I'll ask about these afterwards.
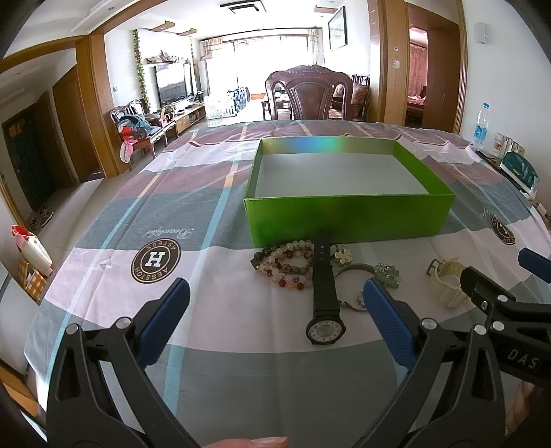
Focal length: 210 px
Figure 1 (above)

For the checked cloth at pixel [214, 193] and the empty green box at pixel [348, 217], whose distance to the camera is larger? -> the checked cloth
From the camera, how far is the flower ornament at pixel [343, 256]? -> approximately 229 mm
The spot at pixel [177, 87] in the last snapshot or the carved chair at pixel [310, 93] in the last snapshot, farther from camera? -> the spot at pixel [177, 87] in the last snapshot
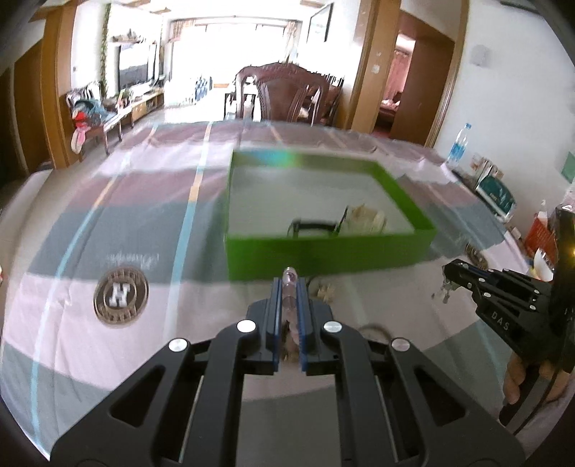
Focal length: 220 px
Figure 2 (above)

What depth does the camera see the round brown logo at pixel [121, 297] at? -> approximately 194 mm
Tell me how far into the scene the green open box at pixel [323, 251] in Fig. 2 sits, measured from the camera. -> approximately 230 mm
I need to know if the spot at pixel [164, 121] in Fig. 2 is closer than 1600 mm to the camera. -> no
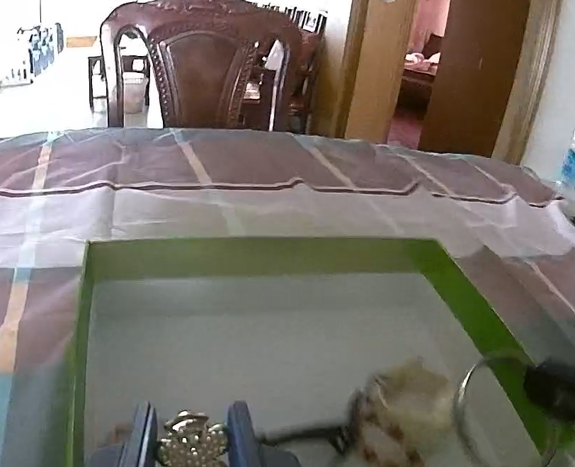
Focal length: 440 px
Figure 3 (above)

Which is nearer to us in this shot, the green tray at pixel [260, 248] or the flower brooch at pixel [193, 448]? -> the flower brooch
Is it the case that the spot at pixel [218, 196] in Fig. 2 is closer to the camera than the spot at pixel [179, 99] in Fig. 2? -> yes
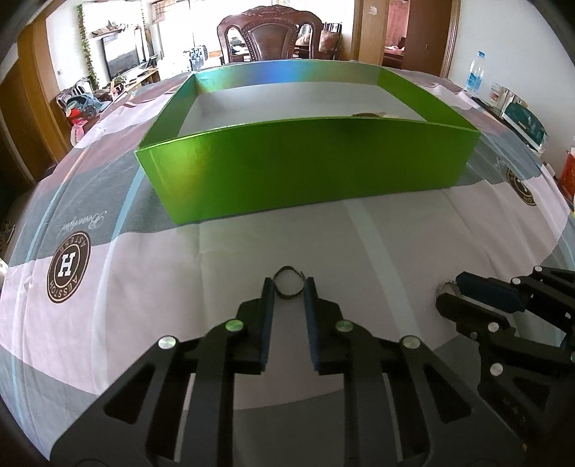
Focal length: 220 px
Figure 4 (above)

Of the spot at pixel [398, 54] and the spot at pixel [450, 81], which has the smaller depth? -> the spot at pixel [450, 81]
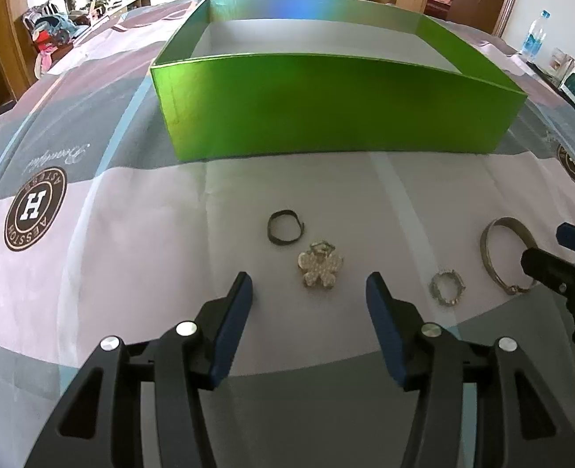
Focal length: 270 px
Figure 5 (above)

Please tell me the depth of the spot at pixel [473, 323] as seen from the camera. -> approximately 122 mm
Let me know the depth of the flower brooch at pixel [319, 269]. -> approximately 132 mm
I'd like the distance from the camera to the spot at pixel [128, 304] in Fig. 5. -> approximately 121 mm
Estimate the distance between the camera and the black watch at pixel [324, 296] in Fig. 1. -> approximately 172 mm
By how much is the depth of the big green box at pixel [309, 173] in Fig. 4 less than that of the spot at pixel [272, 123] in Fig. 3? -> 859 mm
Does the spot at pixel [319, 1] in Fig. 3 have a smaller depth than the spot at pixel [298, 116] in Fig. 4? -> no
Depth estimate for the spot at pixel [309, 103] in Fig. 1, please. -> approximately 953 mm
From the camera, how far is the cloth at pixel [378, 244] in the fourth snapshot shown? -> approximately 149 mm
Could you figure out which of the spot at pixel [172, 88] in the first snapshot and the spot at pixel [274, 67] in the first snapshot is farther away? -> the spot at pixel [274, 67] in the first snapshot
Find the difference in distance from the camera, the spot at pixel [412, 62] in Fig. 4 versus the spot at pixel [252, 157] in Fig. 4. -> approximately 1924 mm
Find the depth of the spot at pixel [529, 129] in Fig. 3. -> approximately 1145 mm
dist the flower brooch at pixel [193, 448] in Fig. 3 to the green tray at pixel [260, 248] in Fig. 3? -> approximately 202 mm
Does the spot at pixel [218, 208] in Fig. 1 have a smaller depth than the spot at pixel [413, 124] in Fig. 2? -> yes
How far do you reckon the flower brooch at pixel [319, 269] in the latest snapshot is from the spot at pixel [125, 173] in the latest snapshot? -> approximately 145 mm
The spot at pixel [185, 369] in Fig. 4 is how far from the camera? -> approximately 61 mm
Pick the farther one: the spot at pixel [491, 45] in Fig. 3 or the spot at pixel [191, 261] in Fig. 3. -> the spot at pixel [491, 45] in Fig. 3
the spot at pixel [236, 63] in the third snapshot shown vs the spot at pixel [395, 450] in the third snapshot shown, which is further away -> the spot at pixel [236, 63] in the third snapshot shown
